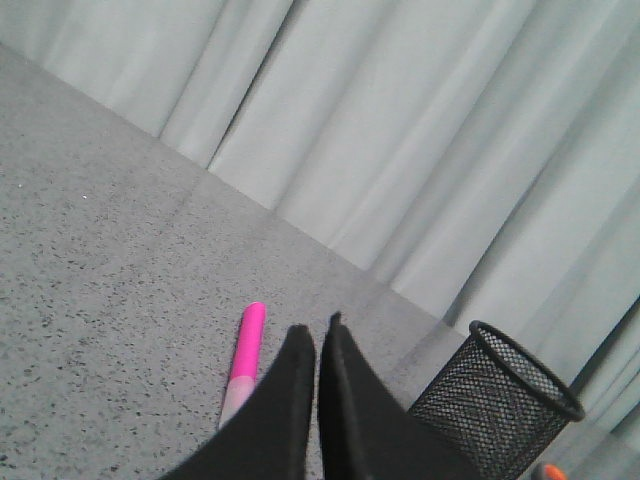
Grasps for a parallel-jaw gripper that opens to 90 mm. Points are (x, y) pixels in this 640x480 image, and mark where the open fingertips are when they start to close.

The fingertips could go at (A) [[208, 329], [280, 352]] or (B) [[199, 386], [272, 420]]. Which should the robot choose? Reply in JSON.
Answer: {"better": "A", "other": "off_balance"}

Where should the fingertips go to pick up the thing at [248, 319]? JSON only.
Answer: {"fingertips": [[219, 345], [266, 371]]}

